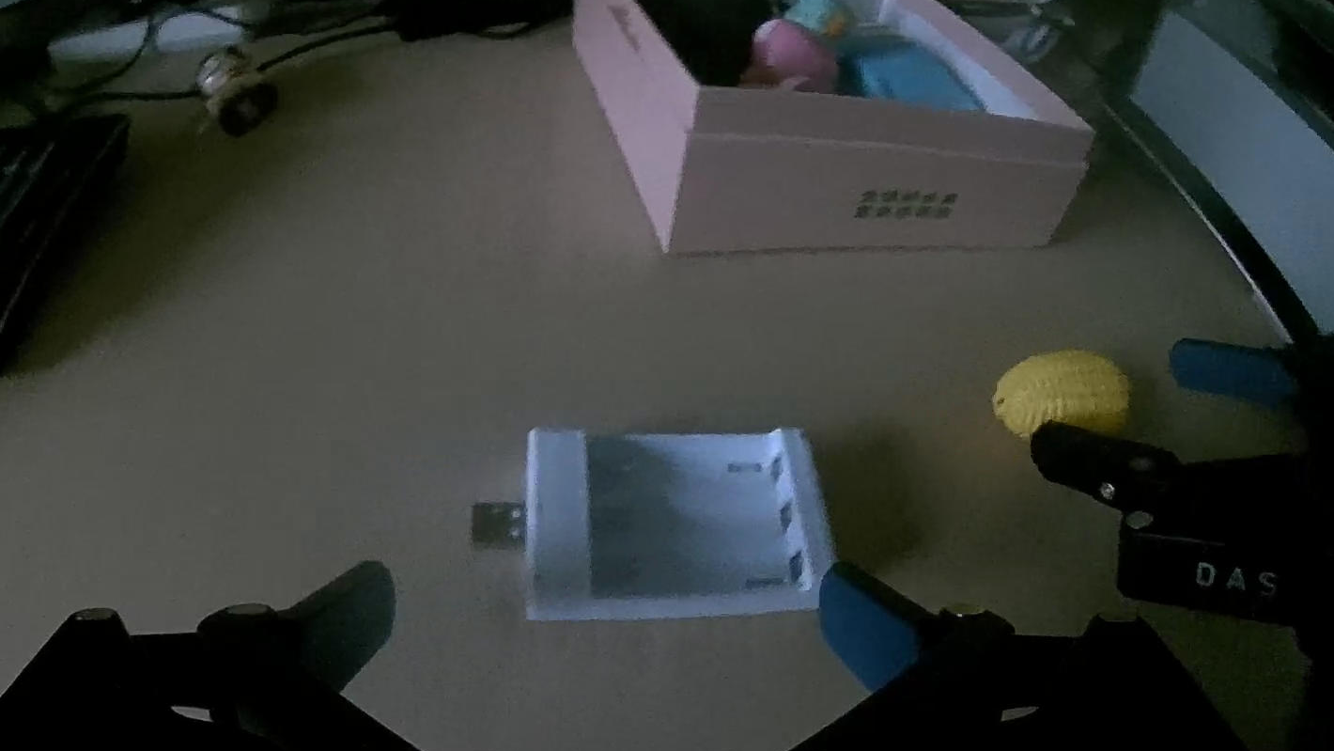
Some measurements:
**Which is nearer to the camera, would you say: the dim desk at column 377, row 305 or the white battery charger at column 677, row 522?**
the white battery charger

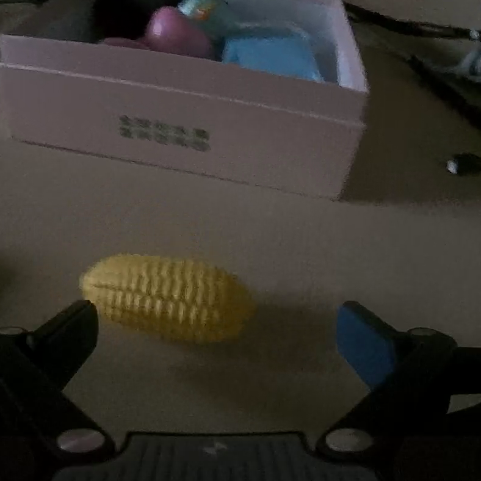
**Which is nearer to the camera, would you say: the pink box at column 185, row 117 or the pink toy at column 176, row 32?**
the pink box

